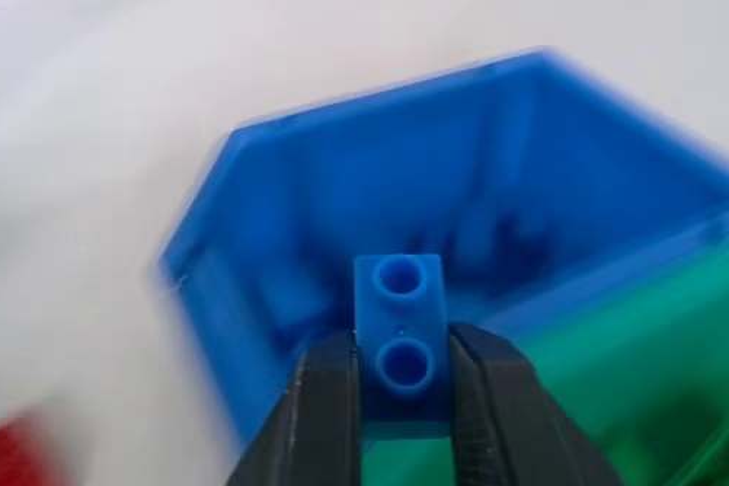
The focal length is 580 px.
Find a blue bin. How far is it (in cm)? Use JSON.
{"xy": [552, 195], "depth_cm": 24.6}
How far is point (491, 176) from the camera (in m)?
0.26
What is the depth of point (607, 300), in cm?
14.9
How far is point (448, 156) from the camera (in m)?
0.24
